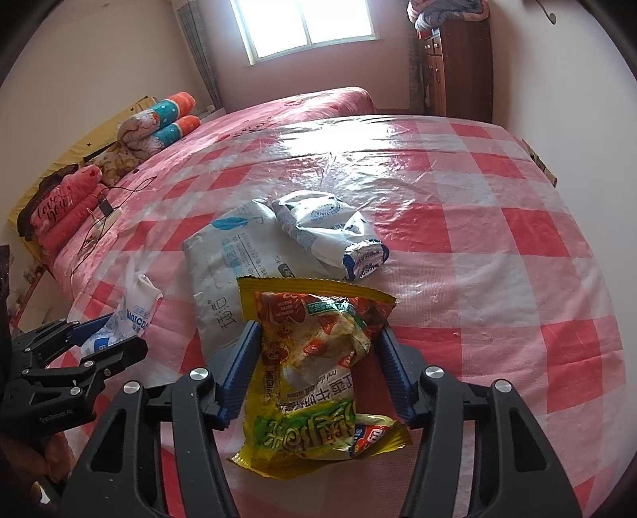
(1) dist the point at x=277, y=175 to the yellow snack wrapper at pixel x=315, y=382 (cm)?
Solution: approx. 24.9 cm
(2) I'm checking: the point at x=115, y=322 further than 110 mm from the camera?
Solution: yes
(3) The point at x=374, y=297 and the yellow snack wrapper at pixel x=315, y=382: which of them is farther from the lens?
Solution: the point at x=374, y=297
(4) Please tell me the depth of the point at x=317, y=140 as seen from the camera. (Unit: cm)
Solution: approx. 32.7 cm
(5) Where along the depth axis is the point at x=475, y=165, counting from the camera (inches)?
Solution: approx. 8.5 in
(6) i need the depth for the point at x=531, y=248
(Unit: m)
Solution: approx. 0.135 m
